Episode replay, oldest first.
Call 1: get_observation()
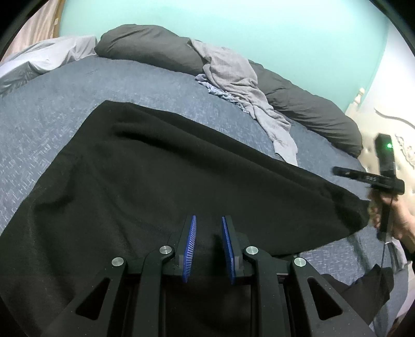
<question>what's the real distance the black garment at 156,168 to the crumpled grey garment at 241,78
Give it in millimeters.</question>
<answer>about 616 mm</answer>
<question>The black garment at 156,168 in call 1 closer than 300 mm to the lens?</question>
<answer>yes</answer>
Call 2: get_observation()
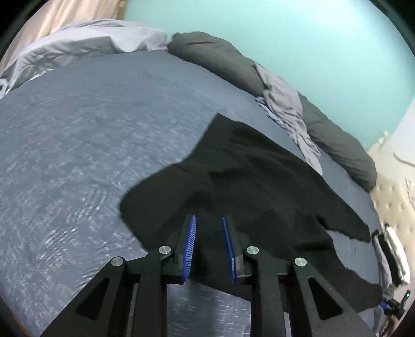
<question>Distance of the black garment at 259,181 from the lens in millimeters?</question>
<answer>about 286 mm</answer>
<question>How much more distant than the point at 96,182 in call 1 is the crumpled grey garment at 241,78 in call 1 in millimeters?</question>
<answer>about 447 mm</answer>
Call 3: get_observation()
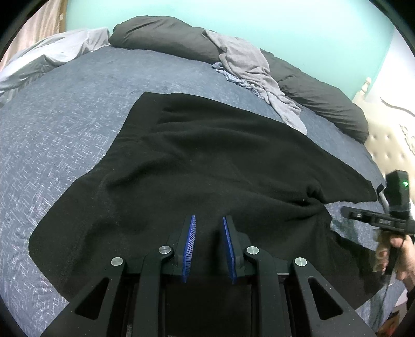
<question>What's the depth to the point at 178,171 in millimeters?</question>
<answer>about 184 mm</answer>
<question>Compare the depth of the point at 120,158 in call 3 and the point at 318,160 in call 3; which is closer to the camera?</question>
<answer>the point at 120,158 in call 3</answer>
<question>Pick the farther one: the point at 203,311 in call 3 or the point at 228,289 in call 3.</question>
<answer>the point at 228,289 in call 3</answer>
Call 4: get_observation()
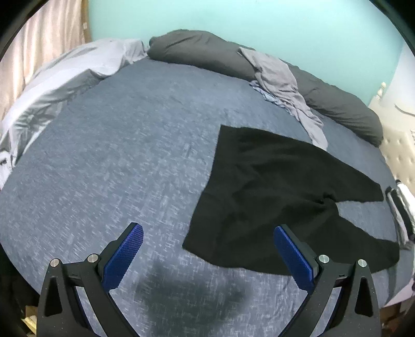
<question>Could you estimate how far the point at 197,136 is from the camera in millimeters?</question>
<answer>about 413 mm</answer>
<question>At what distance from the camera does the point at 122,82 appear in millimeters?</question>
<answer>about 559 mm</answer>
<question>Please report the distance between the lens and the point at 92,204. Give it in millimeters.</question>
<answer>about 245 mm</answer>
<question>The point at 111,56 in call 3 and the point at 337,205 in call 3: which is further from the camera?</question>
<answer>the point at 111,56 in call 3</answer>
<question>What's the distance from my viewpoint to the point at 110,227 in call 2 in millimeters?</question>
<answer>about 146 mm</answer>
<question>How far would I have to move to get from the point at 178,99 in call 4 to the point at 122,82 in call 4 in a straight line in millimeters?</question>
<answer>about 325 mm</answer>
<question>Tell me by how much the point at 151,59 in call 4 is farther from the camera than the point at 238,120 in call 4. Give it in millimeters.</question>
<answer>about 269 mm</answer>
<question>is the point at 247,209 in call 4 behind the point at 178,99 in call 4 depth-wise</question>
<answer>no</answer>
